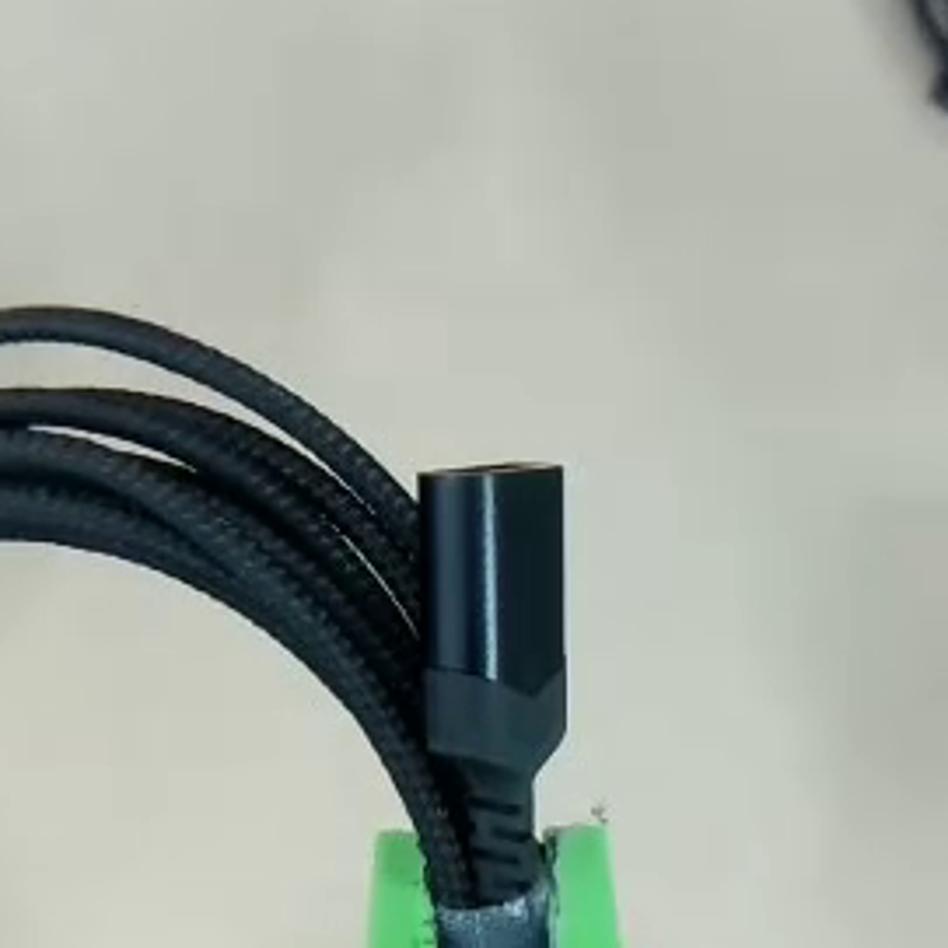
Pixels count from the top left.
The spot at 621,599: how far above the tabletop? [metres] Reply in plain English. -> It's 0.000 m up.
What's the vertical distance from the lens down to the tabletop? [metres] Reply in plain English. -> The camera is at 0.391 m.
